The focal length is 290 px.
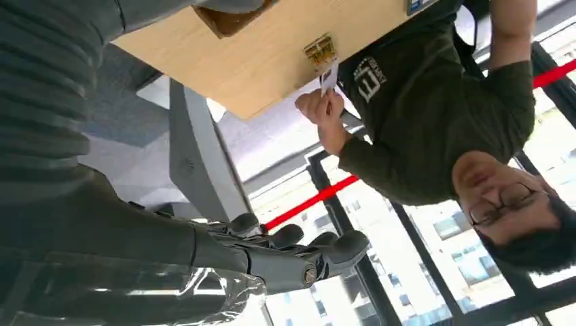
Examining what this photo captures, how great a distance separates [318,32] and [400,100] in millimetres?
472

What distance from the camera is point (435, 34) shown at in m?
0.898

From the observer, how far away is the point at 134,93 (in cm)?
154.4

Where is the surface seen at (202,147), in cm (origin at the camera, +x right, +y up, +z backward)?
(-41.5, 8.4, -140.8)

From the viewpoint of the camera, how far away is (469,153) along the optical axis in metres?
0.791

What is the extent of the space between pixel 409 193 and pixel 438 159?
124 mm

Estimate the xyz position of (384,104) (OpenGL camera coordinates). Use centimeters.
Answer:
(30.3, 19.4, -93.2)

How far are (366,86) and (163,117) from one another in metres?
1.344

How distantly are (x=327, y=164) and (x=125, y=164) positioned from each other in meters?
2.329

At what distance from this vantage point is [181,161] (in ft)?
4.631

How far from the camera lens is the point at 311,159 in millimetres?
3756

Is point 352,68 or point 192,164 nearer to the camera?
point 352,68

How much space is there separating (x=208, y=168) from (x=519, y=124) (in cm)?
116.3

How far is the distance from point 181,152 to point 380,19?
1141 millimetres

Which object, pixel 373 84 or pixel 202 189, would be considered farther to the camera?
pixel 202 189

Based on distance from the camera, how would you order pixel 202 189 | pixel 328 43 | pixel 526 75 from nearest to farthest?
pixel 328 43
pixel 526 75
pixel 202 189

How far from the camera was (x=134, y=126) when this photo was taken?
5.844 ft

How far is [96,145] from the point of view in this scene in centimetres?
177.8

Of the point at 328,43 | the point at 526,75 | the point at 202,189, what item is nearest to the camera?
the point at 328,43

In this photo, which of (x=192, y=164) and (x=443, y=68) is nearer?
(x=443, y=68)

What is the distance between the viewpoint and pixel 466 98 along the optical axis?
32.65 inches

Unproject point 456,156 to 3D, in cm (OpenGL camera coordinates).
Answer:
(45.9, 2.4, -80.1)

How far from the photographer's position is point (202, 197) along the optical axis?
1316mm
